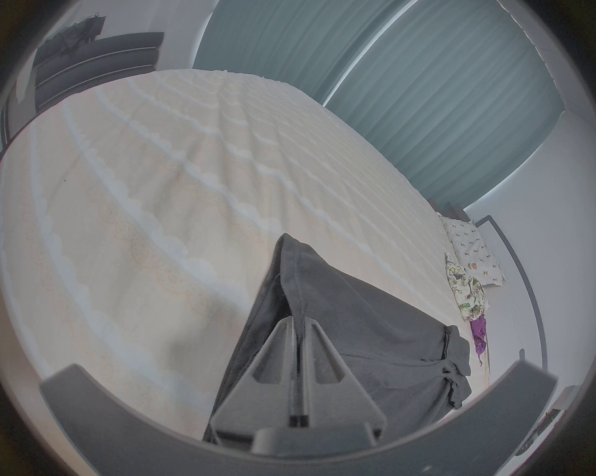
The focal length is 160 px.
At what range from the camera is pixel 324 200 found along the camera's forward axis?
24.6 centimetres

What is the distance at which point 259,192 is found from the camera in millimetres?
181

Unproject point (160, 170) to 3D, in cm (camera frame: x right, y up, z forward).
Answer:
(-14.1, 7.0, 12.7)

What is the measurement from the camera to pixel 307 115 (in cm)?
51.6

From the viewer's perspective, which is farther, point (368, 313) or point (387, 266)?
point (387, 266)

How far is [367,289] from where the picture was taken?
0.183m

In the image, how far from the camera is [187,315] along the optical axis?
0.090 metres

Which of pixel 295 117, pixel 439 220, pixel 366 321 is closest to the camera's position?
pixel 366 321

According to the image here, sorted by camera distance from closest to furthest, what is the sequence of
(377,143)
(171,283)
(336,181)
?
(171,283), (336,181), (377,143)

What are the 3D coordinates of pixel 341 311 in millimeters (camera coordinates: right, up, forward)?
(42, -72, 146)

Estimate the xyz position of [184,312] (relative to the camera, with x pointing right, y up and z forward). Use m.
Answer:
(-0.078, -0.051, 0.090)

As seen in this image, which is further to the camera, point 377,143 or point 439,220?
point 377,143

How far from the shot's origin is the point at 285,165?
238 millimetres

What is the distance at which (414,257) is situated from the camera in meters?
0.343

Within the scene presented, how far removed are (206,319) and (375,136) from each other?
1.652m

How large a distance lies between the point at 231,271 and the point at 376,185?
484 millimetres

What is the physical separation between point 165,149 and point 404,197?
81.0cm

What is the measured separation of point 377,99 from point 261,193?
1.518m

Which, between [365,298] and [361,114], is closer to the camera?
[365,298]

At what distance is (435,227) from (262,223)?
1.021m

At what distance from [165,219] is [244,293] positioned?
0.299 ft

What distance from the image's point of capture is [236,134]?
218 millimetres

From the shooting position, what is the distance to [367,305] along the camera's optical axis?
168 mm
